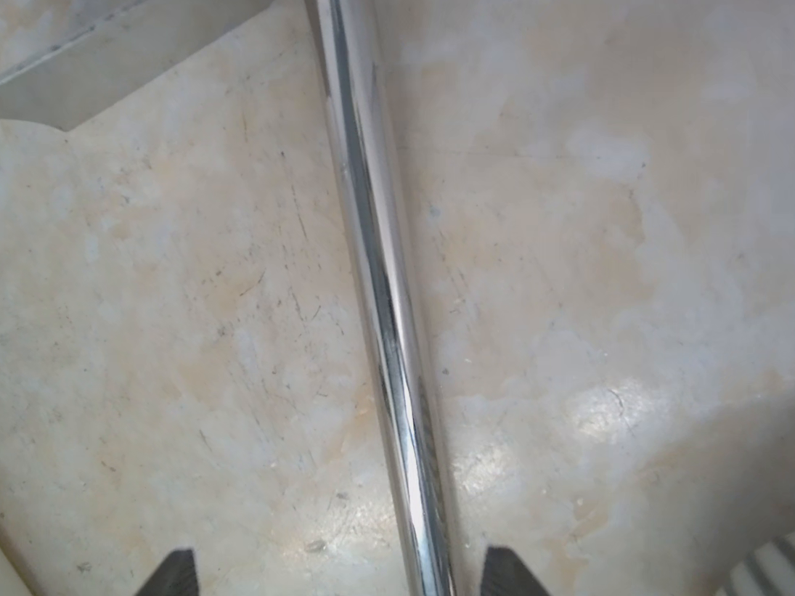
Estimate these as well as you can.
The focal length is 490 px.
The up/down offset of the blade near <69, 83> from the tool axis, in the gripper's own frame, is 0.067 m up.
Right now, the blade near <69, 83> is 0.167 m from the gripper tips.
